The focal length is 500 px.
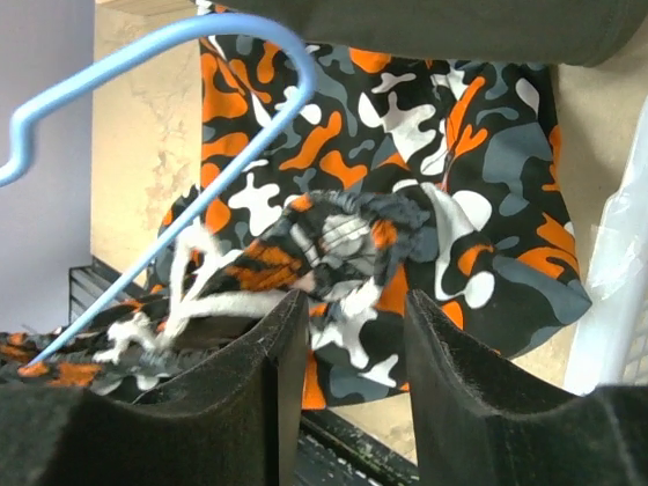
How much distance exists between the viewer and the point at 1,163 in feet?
2.21

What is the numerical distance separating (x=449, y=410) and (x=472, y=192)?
169 mm

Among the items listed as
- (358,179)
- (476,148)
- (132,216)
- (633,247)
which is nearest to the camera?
(633,247)

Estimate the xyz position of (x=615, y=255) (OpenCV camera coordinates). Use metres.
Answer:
(0.101, 0.004, 0.167)

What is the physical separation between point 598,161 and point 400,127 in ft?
0.40

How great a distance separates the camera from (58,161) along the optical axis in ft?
2.35

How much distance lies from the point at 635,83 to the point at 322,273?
194mm

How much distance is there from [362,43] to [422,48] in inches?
1.03

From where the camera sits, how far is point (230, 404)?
2.60 inches

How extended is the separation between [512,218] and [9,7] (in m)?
0.68

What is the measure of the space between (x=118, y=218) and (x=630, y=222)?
62.0cm

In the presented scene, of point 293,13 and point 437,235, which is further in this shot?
point 437,235

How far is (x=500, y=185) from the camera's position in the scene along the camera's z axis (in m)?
0.22

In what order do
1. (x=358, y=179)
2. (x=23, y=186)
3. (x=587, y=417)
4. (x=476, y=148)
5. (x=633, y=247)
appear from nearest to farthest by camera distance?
1. (x=587, y=417)
2. (x=633, y=247)
3. (x=476, y=148)
4. (x=358, y=179)
5. (x=23, y=186)

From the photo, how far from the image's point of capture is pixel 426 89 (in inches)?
12.41

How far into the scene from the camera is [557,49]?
0.728 ft

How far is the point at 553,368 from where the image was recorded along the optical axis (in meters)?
0.29

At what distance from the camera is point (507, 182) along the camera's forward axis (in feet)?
0.73

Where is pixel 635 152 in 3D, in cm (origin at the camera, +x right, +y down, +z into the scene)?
(10.5, -3.1, 16.1)

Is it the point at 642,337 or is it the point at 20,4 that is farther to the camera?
the point at 20,4

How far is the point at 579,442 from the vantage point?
38 mm

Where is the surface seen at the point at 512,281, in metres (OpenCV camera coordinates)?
(0.070, 0.014, 0.181)

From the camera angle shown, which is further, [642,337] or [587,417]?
[642,337]
